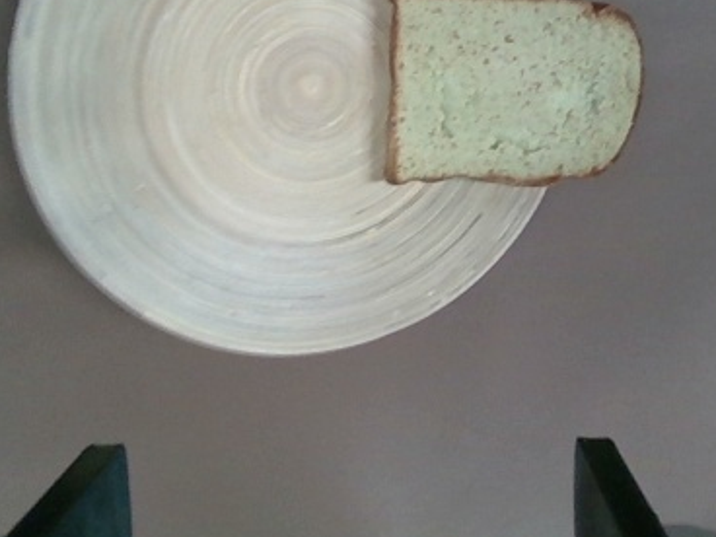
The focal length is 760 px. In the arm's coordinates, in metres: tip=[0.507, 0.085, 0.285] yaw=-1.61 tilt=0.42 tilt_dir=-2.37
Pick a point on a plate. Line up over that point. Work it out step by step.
Plate: at (199, 63)
Where the gripper would land: (224, 107)
Gap right in the picture ≈ -0.010 m
Gap up in the picture ≈ 0.026 m
Picture right, in the arm's axes = (cos(yaw), sin(yaw)) = (cos(-1.61), sin(-1.61)) = (-0.039, -0.999)
Picture up, in the arm's axes = (-sin(yaw), cos(yaw)) = (0.999, -0.039)
Move = gap right × picture right + gap up × picture up = -0.010 × (-0.039, -0.999) + 0.026 × (0.999, -0.039) = (0.026, 0.009) m
Goal = tip + move = (0.507, 0.085) + (0.026, 0.009) = (0.533, 0.094) m
Length of the move = √(0.026² + 0.009²) = 0.028 m
Lined up before the move (within 0.02 m)? 0.028 ≥ 0.02, so no
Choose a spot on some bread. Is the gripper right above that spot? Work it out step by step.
Bread: at (516, 84)
Where the gripper would land: (224, 107)
Gap right in the picture ≈ 0.158 m
Gap up in the picture ≈ 0.006 m
Picture right, in the arm's axes = (cos(yaw), sin(yaw)) = (cos(-1.61), sin(-1.61)) = (-0.039, -0.999)
Picture up, in the arm's axes = (-sin(yaw), cos(yaw)) = (0.999, -0.039)
Move = gap right × picture right + gap up × picture up = 0.158 × (-0.039, -0.999) + 0.006 × (0.999, -0.039) = (0.000, -0.158) m
Goal = tip + move = (0.507, 0.085) + (0.000, -0.158) = (0.507, -0.073) m
Length of the move = √(0.000² + (-0.158)²) = 0.158 m
Lined up (within 0.02 m)? 0.158 ≥ 0.02, so no
